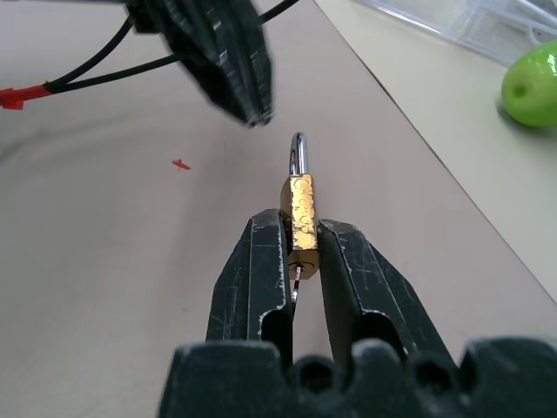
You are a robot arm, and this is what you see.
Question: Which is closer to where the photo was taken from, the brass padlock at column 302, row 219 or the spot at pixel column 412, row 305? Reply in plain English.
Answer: The spot at pixel column 412, row 305, it seems.

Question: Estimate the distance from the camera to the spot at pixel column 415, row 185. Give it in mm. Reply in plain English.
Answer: It's about 270 mm away.

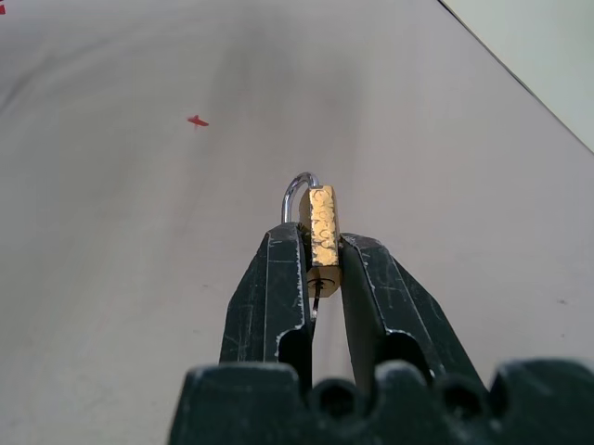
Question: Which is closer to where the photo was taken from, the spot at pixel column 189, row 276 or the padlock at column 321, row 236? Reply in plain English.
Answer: The padlock at column 321, row 236, it seems.

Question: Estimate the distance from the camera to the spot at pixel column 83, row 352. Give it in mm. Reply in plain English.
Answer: It's about 159 mm away.

